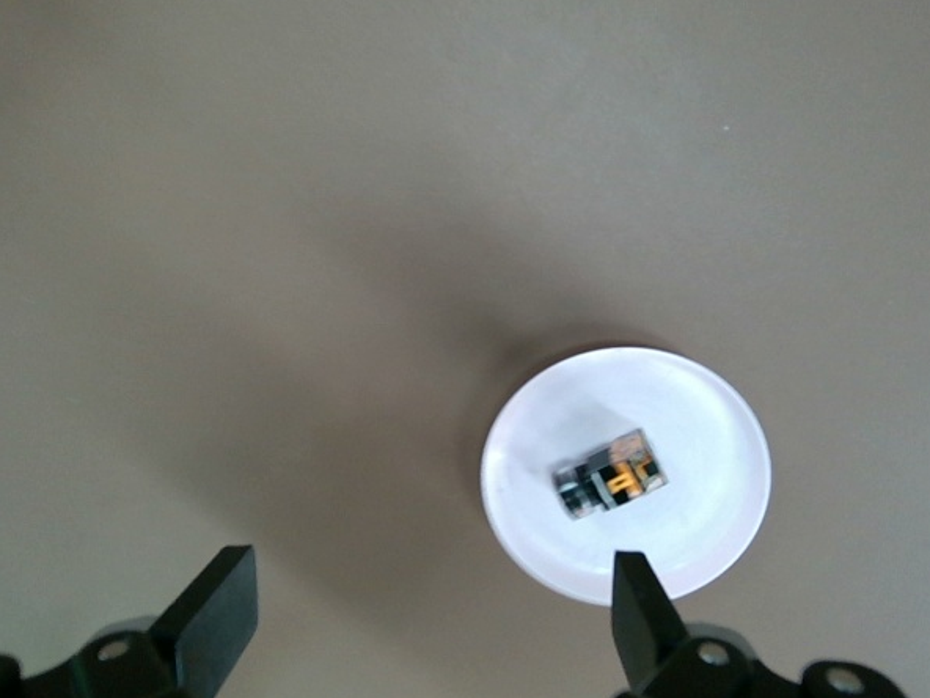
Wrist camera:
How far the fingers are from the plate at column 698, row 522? Roughly 30.5 centimeters
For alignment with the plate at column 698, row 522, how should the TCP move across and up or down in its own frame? Right by 16.3 centimeters, down by 9.2 centimeters
